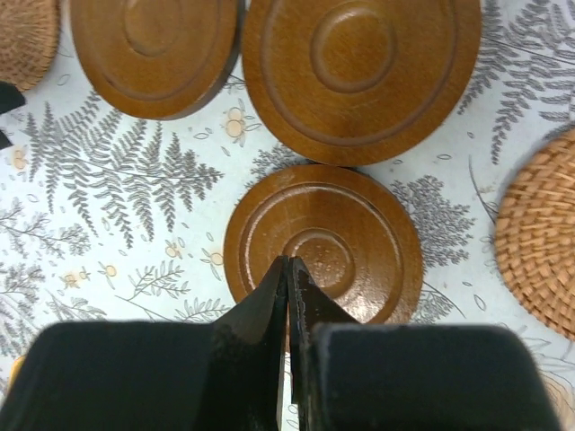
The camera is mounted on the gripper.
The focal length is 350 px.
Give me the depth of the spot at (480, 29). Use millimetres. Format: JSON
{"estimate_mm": 144}
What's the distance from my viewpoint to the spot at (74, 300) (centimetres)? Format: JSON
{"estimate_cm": 26.5}
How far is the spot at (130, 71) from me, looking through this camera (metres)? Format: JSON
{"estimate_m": 0.202}
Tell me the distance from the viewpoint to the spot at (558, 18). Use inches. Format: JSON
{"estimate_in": 5.7}
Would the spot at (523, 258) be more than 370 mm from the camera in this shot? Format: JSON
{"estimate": false}
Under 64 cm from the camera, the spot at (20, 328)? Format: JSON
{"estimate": true}
